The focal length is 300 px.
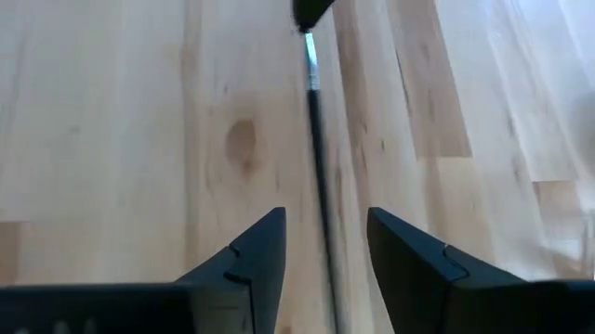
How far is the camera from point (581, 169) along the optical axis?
0.723 feet

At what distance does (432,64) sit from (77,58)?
8.78 inches

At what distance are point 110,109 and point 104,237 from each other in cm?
6.6

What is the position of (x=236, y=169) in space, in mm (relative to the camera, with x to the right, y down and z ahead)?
(-36, 1, 164)

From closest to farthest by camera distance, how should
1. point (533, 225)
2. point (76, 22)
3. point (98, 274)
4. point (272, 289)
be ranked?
point (272, 289) < point (98, 274) < point (76, 22) < point (533, 225)

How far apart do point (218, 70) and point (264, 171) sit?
0.067 metres

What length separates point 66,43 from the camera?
0.532ft

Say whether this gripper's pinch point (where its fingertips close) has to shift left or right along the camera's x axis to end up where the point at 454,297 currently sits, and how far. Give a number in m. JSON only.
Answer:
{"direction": "right", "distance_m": 0.019}

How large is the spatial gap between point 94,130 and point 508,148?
25.7cm

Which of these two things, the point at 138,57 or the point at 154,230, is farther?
the point at 138,57

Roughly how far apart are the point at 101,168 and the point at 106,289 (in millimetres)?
139

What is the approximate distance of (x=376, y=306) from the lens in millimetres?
159

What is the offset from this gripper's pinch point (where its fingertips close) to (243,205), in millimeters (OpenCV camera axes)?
(-42, 1, 50)

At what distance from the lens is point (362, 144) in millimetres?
185

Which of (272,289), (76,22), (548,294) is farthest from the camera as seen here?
(76,22)

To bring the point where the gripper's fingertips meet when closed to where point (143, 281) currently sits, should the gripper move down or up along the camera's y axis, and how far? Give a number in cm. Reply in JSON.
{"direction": "down", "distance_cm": 3.5}

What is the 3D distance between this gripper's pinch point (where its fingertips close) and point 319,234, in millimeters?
57

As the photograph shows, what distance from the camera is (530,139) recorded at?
0.713 ft

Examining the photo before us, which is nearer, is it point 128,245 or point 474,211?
point 128,245

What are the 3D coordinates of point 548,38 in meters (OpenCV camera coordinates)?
(0.209, -0.110, 0.254)

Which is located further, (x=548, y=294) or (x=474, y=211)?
(x=474, y=211)

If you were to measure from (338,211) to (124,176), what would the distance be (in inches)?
4.46

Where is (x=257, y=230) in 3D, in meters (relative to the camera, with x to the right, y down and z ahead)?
(-0.012, 0.017, 0.083)

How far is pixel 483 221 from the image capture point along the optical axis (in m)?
0.189

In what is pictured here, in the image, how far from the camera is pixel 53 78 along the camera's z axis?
6.12 inches

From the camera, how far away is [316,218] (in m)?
0.166

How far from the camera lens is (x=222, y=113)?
0.561ft
